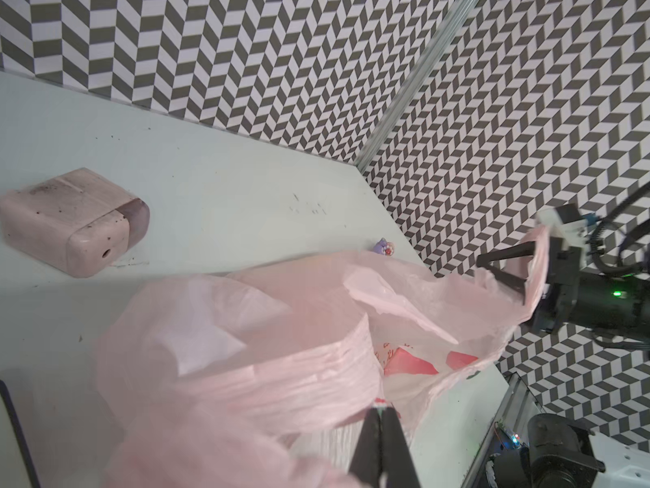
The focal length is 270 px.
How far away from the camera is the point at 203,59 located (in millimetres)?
529

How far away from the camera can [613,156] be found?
45.7 cm

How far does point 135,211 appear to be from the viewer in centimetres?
31.7

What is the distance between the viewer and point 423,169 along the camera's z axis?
0.753m

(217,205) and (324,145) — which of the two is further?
(324,145)

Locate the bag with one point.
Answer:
(270,338)

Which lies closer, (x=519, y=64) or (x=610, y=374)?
(x=610, y=374)

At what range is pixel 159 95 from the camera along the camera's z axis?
53.8 centimetres

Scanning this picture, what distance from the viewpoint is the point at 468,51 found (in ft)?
2.136

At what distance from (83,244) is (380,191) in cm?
72.3

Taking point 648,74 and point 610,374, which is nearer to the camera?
point 648,74

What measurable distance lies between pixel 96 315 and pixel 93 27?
0.379 metres

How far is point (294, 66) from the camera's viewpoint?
23.58 inches

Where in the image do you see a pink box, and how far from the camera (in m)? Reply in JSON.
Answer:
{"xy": [72, 220], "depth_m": 0.278}

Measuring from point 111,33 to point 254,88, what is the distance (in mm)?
208

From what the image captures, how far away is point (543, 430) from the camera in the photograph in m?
0.306

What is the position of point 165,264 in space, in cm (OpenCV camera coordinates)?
(-17.8, 2.5, 35.0)

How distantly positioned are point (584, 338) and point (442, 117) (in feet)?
1.980

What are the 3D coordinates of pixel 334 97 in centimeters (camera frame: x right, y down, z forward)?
(3.2, -32.8, 69.2)
